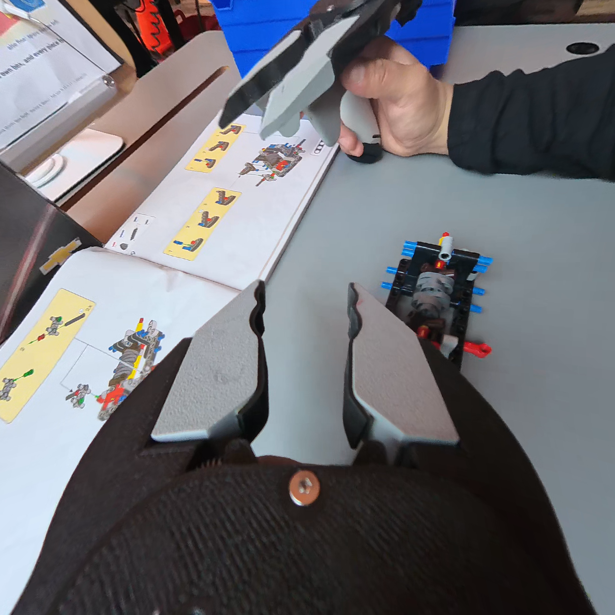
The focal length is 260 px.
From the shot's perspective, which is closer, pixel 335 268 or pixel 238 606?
pixel 238 606

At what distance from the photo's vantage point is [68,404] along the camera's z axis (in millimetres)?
197

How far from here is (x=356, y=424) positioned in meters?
0.073

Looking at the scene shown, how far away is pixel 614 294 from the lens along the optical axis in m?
0.183

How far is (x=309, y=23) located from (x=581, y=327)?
0.312 meters

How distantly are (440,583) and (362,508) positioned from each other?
0.046ft

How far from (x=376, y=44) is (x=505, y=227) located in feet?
0.607

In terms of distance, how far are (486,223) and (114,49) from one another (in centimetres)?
48.6

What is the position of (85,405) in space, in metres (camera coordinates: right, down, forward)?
(-0.168, 0.073, 0.194)

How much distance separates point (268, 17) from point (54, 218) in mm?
337

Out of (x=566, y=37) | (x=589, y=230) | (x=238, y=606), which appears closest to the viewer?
(x=238, y=606)

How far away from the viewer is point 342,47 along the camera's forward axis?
0.166 metres

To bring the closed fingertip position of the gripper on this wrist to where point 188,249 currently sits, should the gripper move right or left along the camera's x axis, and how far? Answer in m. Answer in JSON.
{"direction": "left", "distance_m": 0.118}

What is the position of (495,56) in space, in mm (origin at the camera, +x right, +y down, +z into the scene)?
(256, -341, 351)

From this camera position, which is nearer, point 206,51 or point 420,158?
point 420,158

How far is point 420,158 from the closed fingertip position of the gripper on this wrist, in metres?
0.229

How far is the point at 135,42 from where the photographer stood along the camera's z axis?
1702 mm

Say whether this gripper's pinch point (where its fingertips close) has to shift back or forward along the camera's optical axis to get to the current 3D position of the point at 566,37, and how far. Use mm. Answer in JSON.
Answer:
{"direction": "forward", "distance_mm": 197}

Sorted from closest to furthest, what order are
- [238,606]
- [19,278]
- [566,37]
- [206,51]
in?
[238,606] → [19,278] → [566,37] → [206,51]

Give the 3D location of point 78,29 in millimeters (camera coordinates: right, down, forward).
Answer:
(-267, -324, 301)

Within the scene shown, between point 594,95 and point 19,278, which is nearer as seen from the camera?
point 594,95

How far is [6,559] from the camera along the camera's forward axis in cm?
15.7

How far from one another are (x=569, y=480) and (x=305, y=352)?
16.5 centimetres

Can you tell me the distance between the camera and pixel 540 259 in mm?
204

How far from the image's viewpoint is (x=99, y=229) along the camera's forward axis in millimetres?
298

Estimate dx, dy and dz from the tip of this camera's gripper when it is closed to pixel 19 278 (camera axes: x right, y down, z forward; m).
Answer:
(-0.259, -0.011, 0.080)

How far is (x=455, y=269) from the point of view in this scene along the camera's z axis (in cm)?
18.2
